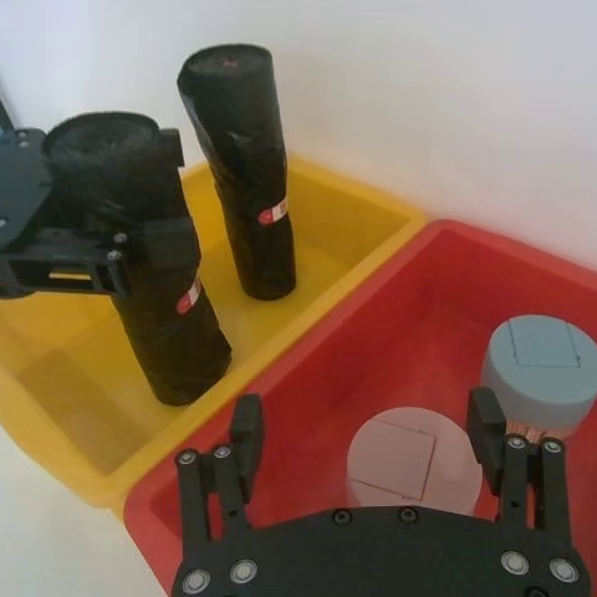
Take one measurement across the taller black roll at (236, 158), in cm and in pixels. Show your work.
Actual size ≈ 16.0 cm
Edge pixels: (221, 47), (256, 298)
Apparent size = √((256 - 221)² + (298 - 47)²) = 253 px
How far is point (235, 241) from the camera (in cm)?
32.2
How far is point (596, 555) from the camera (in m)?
0.218
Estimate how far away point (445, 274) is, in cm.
31.1
